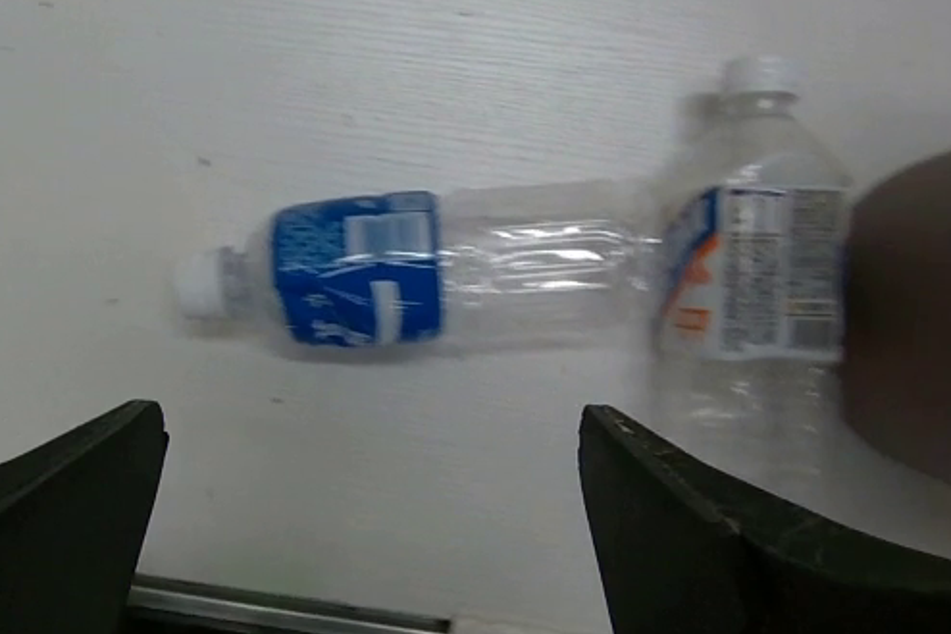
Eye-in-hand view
the blue label located at column 355, row 261 width (real)	6.8 centimetres
camera depth of the bottle located at column 747, row 330	30.6 centimetres
